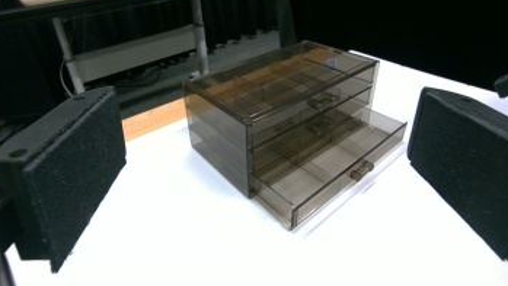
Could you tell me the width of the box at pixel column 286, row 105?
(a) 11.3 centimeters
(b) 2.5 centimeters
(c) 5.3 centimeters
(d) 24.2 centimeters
(d)
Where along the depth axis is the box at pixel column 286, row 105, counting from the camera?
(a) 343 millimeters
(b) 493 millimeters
(a)
